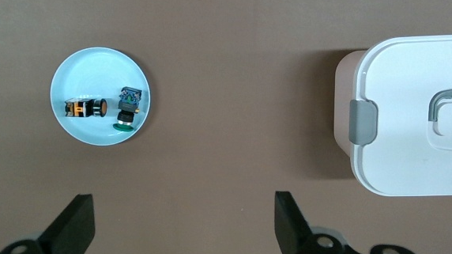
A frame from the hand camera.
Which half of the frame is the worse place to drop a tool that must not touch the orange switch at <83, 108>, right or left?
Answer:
left
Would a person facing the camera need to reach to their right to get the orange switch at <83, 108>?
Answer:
yes
